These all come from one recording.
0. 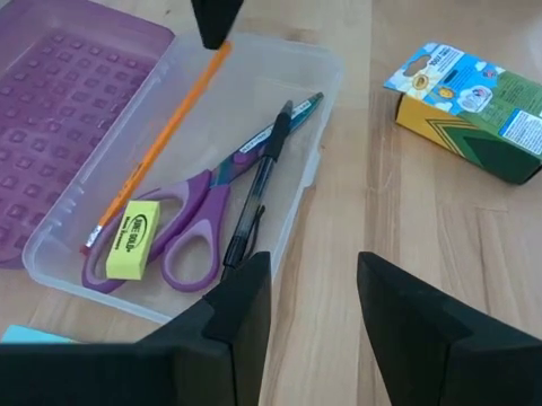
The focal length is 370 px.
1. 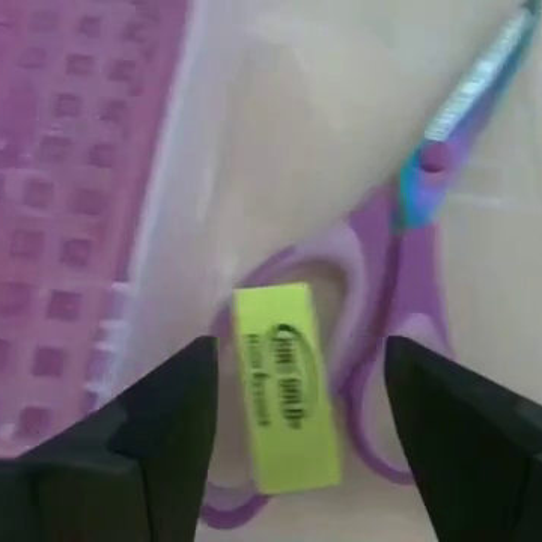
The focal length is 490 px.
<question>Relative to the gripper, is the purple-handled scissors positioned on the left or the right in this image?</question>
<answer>right</answer>
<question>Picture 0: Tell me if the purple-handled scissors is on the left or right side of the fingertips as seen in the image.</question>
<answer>left</answer>
